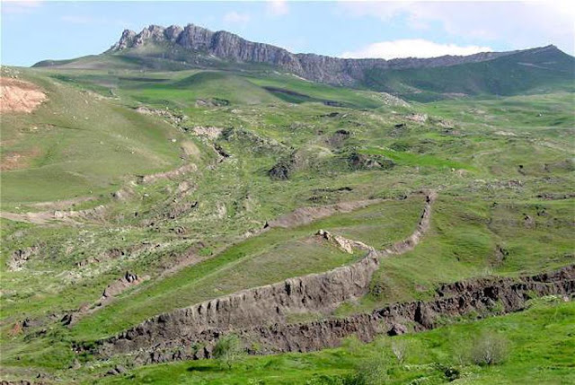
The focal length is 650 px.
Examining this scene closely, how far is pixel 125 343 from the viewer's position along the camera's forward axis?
6600 cm

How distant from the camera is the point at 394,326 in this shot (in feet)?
236

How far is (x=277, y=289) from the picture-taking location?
74812mm

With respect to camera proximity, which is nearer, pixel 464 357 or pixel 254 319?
pixel 464 357

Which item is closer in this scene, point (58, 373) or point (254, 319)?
point (58, 373)

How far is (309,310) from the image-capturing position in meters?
75.6

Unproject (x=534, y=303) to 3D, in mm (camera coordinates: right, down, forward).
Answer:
(29759, 13443, 78062)

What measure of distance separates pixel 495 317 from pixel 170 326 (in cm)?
3682

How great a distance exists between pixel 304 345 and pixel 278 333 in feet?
9.76

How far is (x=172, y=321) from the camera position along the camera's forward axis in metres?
68.0

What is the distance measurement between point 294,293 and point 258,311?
5.54m

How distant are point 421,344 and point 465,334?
16.8 feet

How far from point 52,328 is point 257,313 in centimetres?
2274

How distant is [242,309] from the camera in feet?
235

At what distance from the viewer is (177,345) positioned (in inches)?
2549

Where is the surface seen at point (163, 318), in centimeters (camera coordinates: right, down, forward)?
(-1300, 1323, 6806)

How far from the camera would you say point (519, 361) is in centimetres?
5919

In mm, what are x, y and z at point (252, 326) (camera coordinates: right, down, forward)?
(-3871, 14601, 70562)

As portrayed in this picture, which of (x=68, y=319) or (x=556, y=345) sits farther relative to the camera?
(x=68, y=319)

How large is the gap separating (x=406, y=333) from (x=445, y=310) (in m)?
8.59

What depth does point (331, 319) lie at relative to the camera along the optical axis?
236ft
